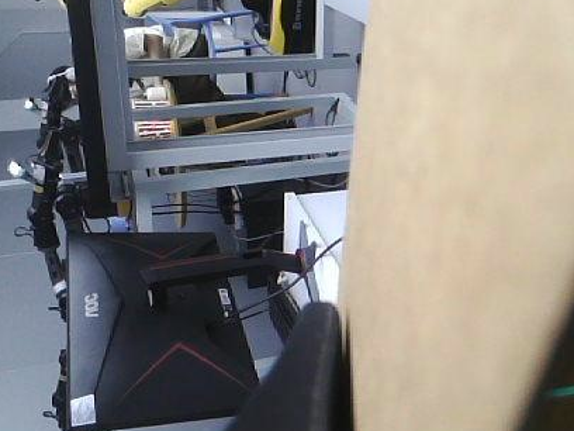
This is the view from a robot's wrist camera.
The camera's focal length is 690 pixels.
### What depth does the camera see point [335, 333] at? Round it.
0.1 m

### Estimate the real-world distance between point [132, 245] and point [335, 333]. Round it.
1.7 m

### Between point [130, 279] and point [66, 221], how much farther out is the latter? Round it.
0.3 m

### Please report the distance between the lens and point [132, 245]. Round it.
1.8 m

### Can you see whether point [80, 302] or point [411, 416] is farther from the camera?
Point [80, 302]

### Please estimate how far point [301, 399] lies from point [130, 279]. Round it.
1.6 m

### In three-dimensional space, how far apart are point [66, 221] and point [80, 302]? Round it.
0.4 m

